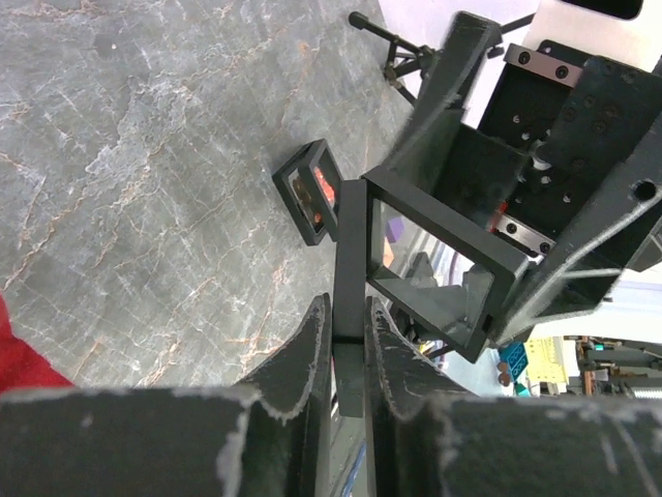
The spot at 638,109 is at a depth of 18.0 cm.
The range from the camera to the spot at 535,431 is 3.1 cm.
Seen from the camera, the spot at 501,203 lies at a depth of 22.6 cm.
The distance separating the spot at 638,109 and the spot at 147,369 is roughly 26.7 cm.
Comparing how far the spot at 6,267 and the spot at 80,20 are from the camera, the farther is the spot at 80,20.
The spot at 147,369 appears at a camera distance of 24.4 cm.
